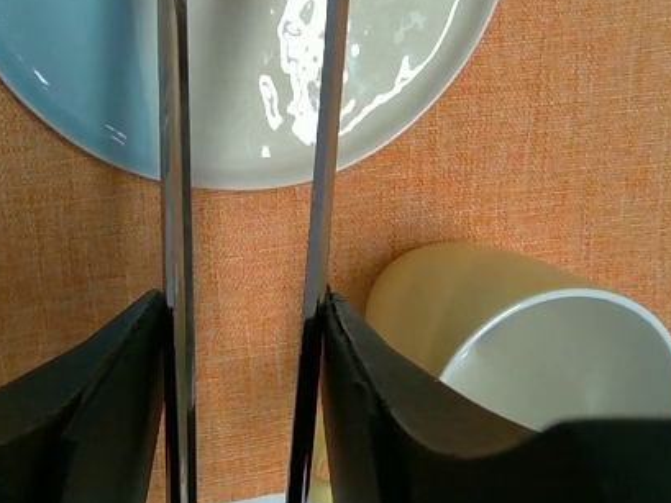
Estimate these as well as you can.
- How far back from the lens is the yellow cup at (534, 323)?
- Approximately 23.9 cm.
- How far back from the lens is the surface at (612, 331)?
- Approximately 20.5 cm.
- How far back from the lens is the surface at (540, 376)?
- Approximately 23.8 cm.
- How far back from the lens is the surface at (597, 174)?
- Approximately 28.3 cm.
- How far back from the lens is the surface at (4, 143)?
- Approximately 22.8 cm.
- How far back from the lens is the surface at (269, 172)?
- Approximately 24.7 cm.
